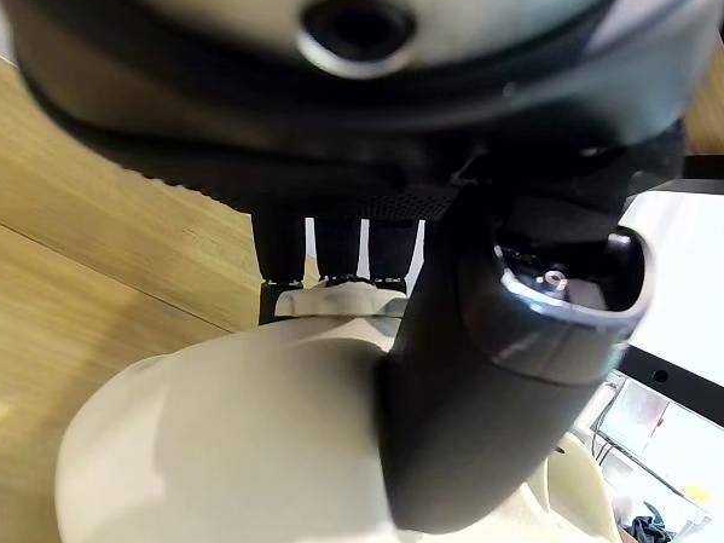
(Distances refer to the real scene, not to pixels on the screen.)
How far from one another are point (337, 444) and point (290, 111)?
2.47 inches

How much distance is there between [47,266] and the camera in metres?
0.20

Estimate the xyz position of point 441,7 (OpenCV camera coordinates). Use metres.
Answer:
(0.009, -0.029, 0.041)

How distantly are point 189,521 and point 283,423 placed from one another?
0.081ft

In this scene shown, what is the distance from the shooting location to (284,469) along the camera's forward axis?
7.3 cm

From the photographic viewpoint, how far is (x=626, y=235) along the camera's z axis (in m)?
0.06

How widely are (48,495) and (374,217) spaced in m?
0.15

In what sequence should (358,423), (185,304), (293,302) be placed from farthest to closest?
(185,304), (293,302), (358,423)

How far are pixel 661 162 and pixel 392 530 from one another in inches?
3.06

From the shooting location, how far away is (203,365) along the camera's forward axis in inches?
3.93

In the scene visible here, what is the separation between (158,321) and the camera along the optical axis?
0.23m

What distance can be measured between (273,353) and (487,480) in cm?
5.8

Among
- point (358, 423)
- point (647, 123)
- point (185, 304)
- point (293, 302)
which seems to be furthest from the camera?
point (185, 304)

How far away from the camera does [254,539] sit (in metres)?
0.07

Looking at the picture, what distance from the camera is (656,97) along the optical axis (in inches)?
1.88

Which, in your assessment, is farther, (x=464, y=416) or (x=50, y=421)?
(x=50, y=421)

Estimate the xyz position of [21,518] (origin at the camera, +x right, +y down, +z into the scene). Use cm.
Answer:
(-11.4, 8.3, 12.0)

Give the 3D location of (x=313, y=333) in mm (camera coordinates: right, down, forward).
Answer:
(-13, 17, 101)

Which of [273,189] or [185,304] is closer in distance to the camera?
[273,189]

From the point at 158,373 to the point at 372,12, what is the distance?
0.10 meters

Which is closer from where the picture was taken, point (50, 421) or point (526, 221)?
point (526, 221)

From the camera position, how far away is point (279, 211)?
83 mm

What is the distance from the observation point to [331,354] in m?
0.09
